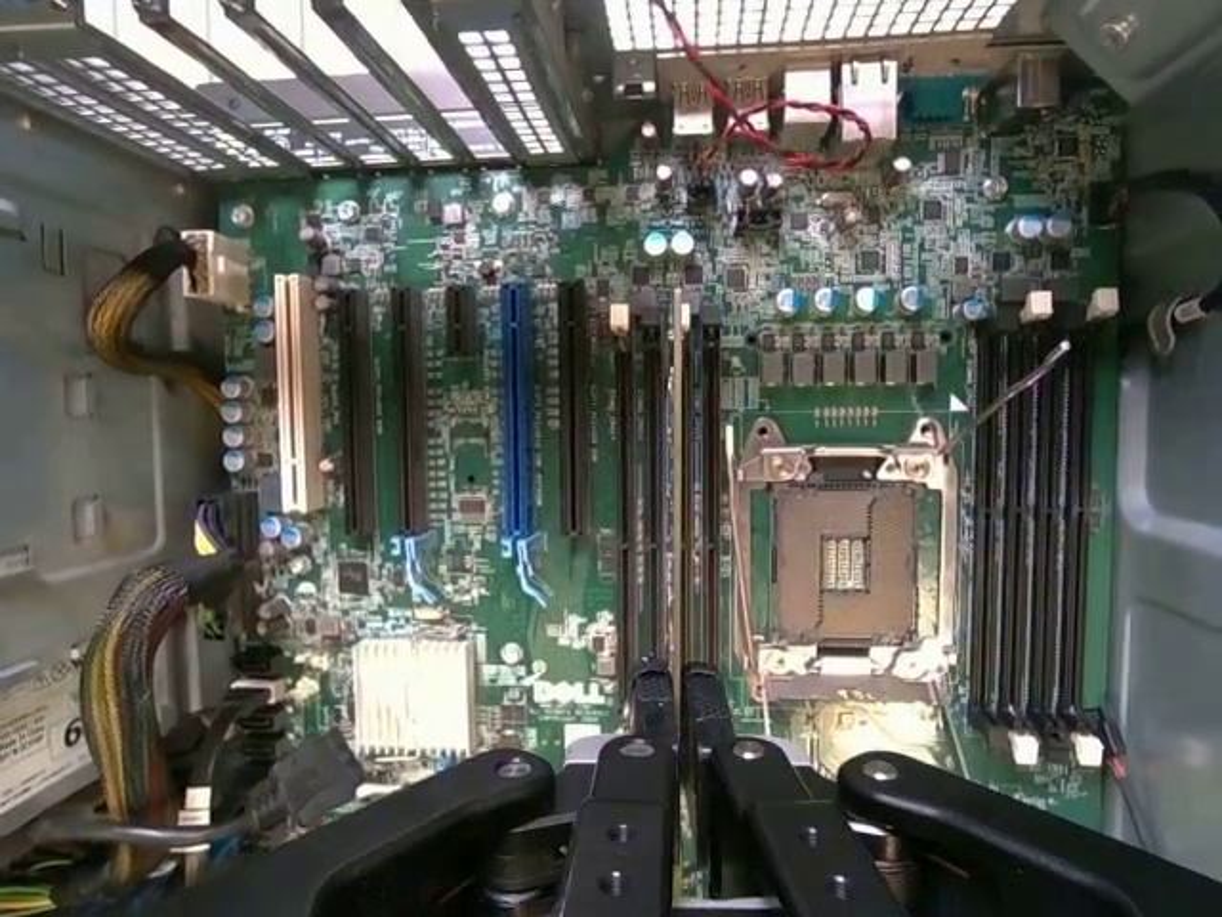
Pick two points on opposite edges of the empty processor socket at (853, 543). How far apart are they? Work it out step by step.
Real span ~ 8.2 cm
Endpoints: (845, 446), (865, 676)
Span in the image = sqrt((865 - 845)**2 + (676 - 446)**2) = 231 px
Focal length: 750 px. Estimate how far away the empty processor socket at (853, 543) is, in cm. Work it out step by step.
Distance from the camera = focal length * real span / span in the image = 750 * 8.2 / 231 = 26.6 cm
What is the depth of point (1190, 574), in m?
0.22
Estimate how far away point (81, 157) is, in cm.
22.9
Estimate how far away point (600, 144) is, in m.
0.27
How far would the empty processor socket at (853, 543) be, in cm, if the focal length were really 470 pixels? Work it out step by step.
Distance from the camera = focal length * real span / span in the image = 470 * 8.2 / 231 = 16.7 cm
